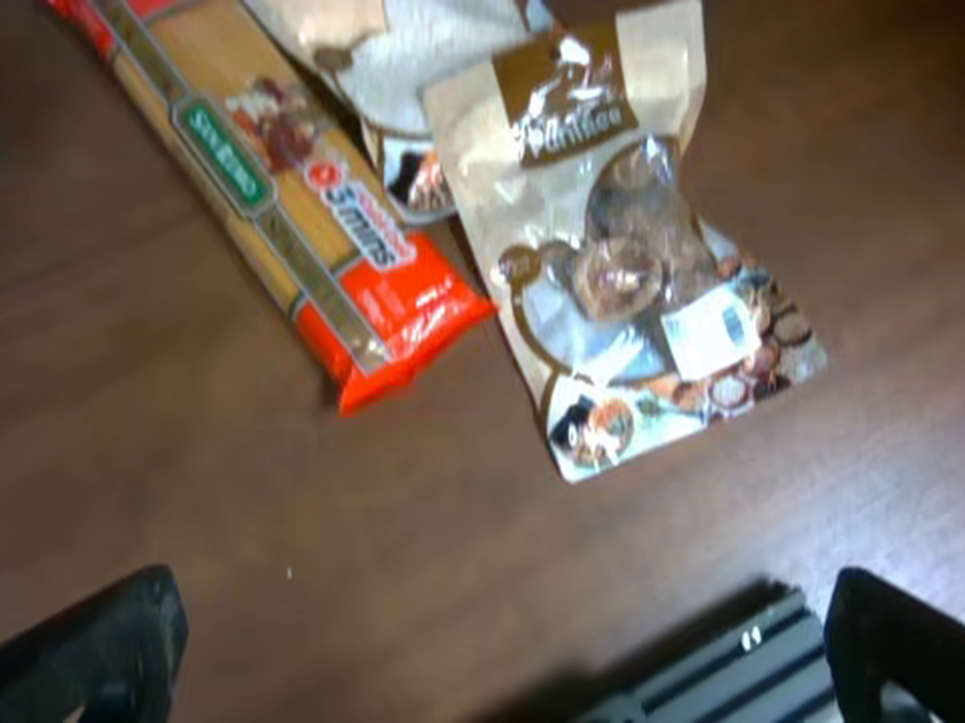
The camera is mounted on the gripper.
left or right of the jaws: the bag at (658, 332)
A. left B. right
B.
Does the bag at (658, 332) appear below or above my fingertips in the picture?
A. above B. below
A.
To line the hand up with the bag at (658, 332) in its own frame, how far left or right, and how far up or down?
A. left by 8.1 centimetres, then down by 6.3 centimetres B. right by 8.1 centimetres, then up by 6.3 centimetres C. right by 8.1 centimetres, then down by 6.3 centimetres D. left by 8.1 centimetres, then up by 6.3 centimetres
C.
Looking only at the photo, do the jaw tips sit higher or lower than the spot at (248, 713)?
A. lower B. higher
B.
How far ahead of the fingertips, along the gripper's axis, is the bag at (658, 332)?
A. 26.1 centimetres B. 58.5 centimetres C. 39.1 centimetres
A.
